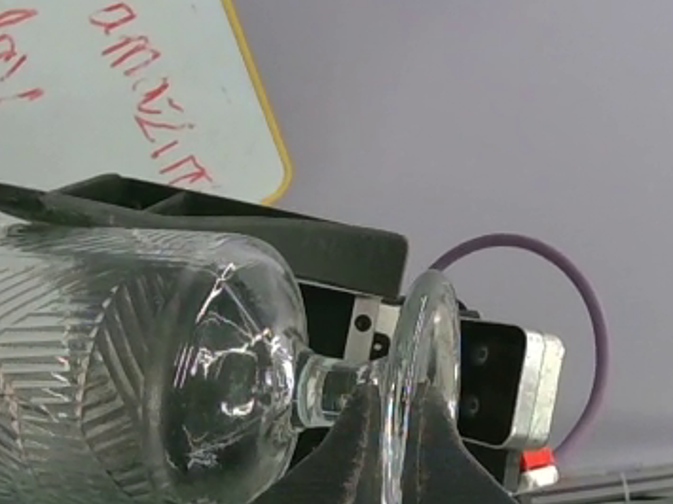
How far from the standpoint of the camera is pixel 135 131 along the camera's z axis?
58.2 cm

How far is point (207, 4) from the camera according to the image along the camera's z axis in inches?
22.50

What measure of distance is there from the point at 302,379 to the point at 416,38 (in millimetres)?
528

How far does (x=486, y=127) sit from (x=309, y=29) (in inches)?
6.93

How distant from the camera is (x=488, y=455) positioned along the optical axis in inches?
9.55

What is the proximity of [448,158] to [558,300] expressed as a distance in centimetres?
18.4

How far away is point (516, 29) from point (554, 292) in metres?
0.256

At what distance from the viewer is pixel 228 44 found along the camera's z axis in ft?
1.945

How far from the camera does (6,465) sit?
0.526ft

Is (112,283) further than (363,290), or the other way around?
(363,290)

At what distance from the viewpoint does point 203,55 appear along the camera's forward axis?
586mm

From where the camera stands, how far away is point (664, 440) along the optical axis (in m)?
0.776

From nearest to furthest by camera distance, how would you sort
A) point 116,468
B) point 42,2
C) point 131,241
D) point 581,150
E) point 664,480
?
1. point 116,468
2. point 131,241
3. point 42,2
4. point 581,150
5. point 664,480

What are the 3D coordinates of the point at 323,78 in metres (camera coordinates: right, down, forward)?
(-0.010, -0.153, 0.677)

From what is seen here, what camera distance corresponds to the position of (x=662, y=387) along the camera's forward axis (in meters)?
0.751

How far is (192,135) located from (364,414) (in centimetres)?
51.3

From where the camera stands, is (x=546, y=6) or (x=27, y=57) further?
(x=546, y=6)

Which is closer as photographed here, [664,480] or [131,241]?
[131,241]

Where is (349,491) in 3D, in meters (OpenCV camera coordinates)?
(0.002, 0.029, 0.089)

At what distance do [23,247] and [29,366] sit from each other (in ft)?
0.103

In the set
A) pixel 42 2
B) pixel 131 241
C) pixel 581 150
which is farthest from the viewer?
pixel 581 150

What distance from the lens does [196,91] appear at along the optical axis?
0.594 m

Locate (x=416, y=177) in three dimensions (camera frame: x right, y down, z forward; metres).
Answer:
(0.075, -0.070, 0.700)
